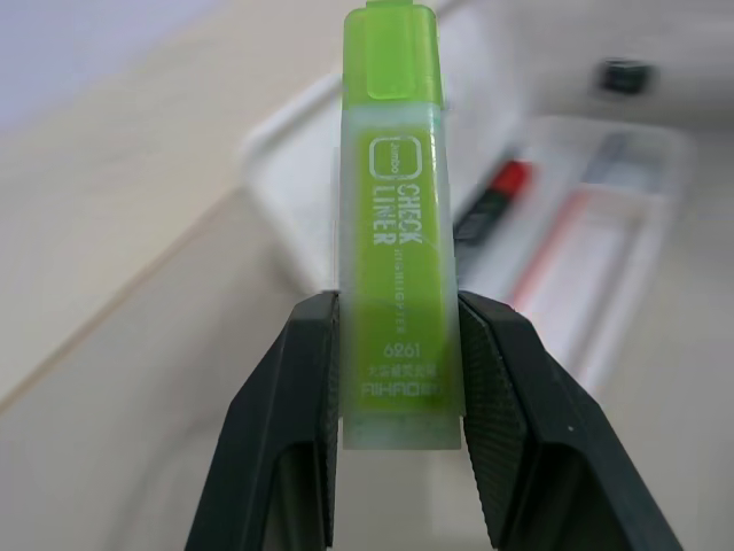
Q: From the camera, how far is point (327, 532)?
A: approximately 6.9 cm
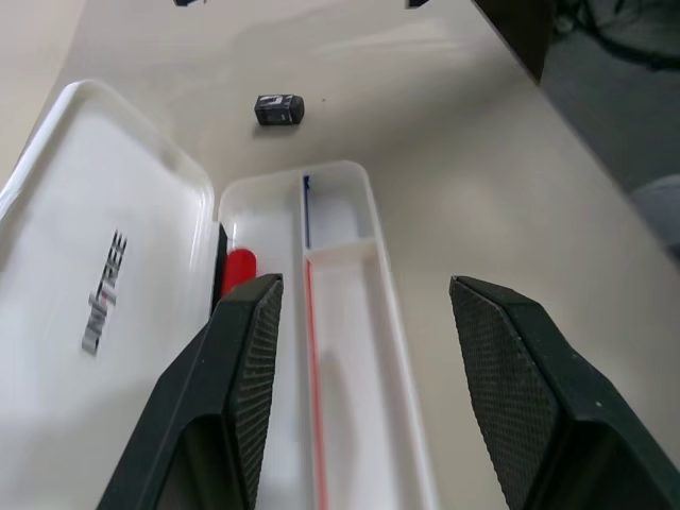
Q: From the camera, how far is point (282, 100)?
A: approximately 28.5 cm
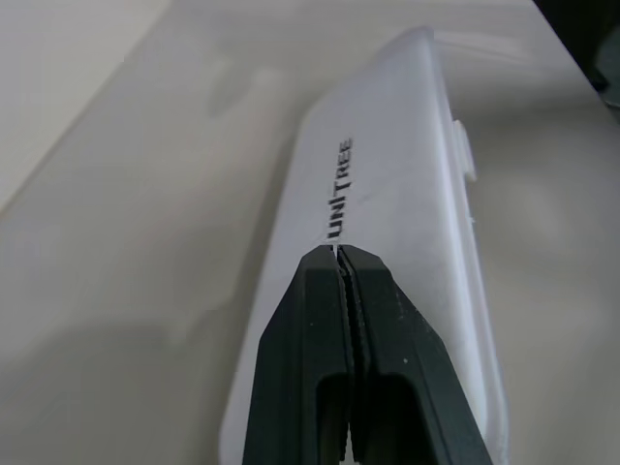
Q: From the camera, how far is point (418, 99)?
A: approximately 14.5 cm
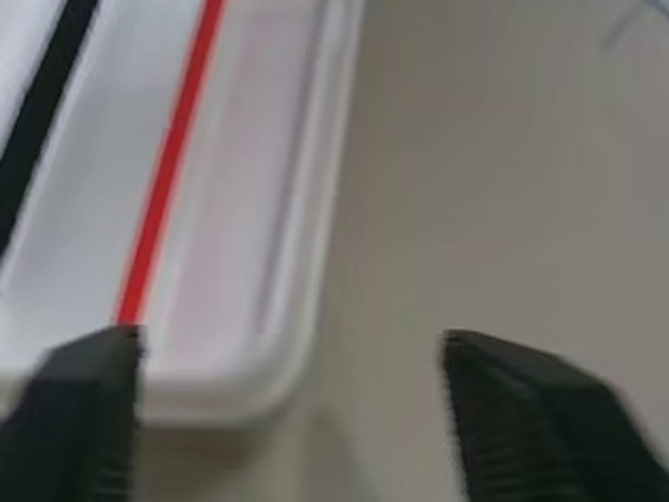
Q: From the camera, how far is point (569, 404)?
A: approximately 7.8 cm
